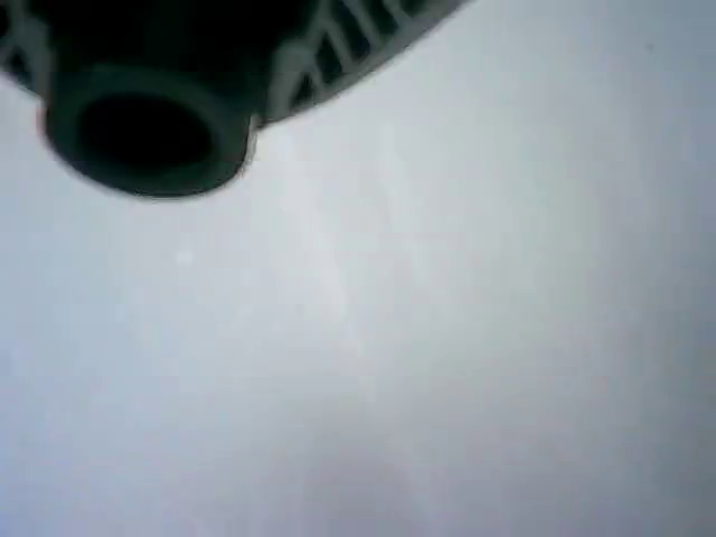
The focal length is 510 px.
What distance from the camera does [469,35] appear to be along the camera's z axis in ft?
0.44

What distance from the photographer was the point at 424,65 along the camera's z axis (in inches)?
5.22

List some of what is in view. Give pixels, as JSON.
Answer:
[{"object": "black cylindrical sleeve", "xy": [145, 134]}]
